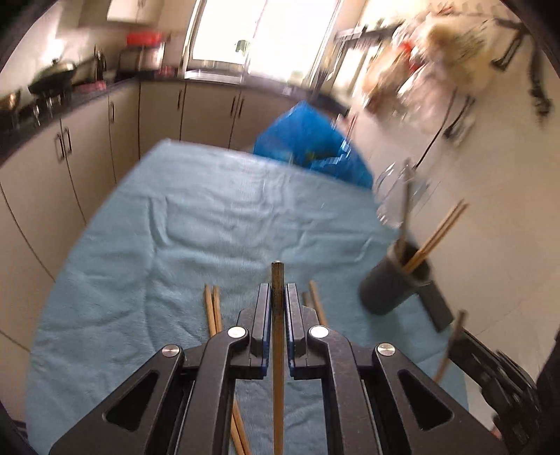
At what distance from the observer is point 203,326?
0.22 m

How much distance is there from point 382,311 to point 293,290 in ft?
0.83

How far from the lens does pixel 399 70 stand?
0.60 m

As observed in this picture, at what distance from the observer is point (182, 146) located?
1.565 ft

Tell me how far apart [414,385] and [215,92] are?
149.2 cm

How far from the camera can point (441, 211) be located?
523 mm

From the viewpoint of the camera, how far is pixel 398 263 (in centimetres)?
24.9

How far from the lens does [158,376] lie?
54mm

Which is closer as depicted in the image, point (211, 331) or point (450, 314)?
point (211, 331)

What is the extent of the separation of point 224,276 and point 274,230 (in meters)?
0.13

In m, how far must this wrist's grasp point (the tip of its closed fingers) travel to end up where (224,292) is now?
0.15

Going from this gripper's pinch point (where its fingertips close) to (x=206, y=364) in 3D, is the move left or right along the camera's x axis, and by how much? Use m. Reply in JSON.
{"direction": "left", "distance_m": 0.024}

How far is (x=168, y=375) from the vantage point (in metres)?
0.05

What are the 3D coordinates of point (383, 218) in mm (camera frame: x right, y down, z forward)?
(271, -40, 509)

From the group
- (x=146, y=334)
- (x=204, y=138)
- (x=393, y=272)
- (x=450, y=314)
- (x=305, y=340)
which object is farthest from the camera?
(x=204, y=138)

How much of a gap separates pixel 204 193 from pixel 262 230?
132mm

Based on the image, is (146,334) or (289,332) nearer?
(289,332)

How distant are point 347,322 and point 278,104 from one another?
133.8 centimetres

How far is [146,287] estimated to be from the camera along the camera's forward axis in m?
0.23

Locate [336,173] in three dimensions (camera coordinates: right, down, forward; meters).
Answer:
(0.176, -0.185, 0.614)

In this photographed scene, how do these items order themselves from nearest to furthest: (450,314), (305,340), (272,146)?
1. (305,340)
2. (450,314)
3. (272,146)

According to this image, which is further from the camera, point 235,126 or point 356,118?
point 235,126

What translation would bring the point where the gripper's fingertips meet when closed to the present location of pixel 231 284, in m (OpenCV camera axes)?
(-0.061, 0.030, 0.140)

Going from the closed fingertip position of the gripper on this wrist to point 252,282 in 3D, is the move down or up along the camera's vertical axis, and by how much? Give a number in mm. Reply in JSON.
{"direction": "down", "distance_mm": 30}

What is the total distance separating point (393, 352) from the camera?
0.06m

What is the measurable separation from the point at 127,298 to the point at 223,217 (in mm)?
200

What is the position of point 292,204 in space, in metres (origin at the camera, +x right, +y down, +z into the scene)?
(0.029, -0.061, 0.433)
